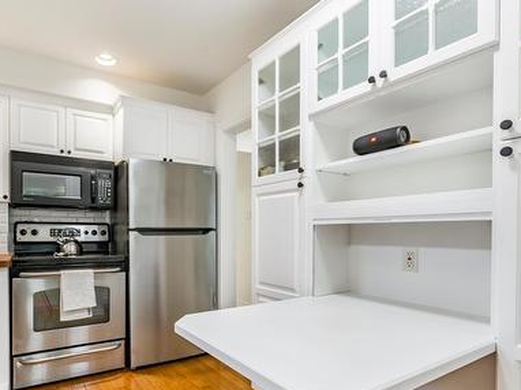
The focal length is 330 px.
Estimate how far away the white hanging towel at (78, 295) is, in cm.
244.1
